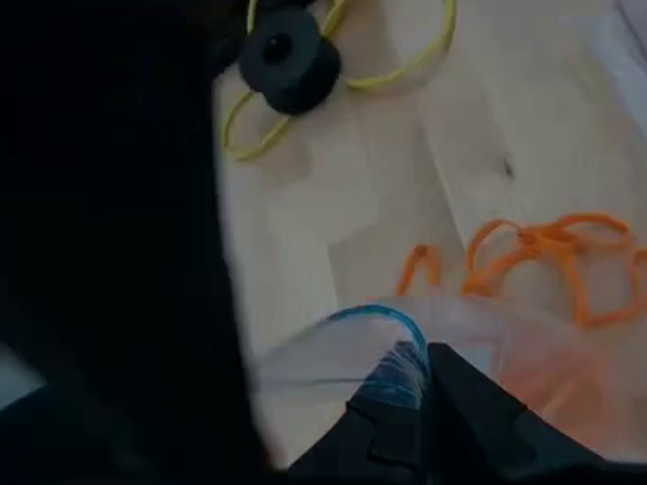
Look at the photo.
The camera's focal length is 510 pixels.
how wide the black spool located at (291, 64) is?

approximately 7.5 cm

